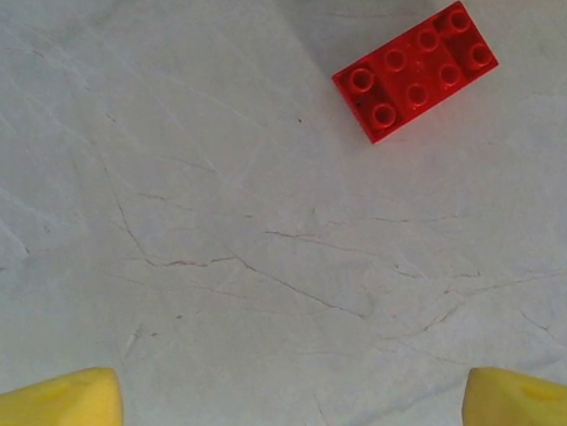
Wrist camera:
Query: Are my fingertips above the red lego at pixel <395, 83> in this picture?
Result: no
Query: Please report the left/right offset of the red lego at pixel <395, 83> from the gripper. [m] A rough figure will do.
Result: 0.04m right
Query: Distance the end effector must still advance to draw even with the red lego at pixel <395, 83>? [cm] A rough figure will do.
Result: 13cm
